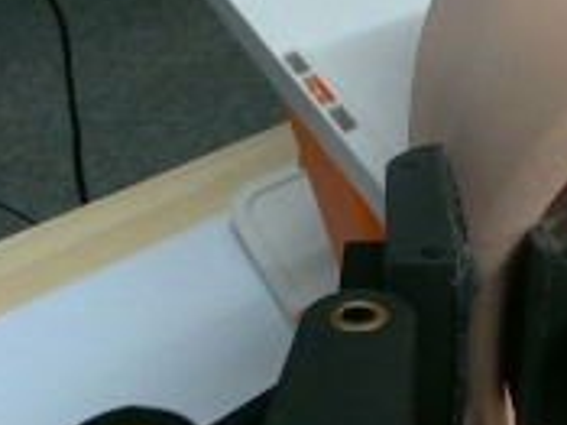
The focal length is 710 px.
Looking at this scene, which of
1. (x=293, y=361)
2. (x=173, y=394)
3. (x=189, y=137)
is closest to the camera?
(x=293, y=361)

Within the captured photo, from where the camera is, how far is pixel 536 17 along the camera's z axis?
8.8cm

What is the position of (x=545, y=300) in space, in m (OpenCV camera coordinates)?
(0.029, 0.010, 0.074)

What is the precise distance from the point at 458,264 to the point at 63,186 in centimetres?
128.0

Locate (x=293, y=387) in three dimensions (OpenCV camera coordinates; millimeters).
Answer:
(1, 15, 63)

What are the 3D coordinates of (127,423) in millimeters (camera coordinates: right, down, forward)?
(-13, 18, 66)

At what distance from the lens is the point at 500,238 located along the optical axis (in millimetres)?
82

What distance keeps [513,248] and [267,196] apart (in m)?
0.307

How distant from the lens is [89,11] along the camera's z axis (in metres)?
1.570

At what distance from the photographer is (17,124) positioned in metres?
1.380

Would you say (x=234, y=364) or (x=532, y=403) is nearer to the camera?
(x=532, y=403)

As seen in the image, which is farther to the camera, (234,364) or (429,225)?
(234,364)

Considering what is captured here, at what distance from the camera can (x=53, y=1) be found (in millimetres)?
1590

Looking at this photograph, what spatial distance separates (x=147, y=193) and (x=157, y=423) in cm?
37.1

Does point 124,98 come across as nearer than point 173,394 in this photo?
No

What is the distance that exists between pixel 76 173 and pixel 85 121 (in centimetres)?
12.2

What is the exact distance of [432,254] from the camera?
0.079 m

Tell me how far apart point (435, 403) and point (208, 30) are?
1514 mm

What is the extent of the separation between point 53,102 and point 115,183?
24.2 cm

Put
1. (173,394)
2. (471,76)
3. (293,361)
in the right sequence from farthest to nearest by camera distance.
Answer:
(173,394), (471,76), (293,361)

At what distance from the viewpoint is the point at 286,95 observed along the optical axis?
0.709 feet

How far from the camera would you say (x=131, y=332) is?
355mm

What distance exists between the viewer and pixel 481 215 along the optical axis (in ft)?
0.277
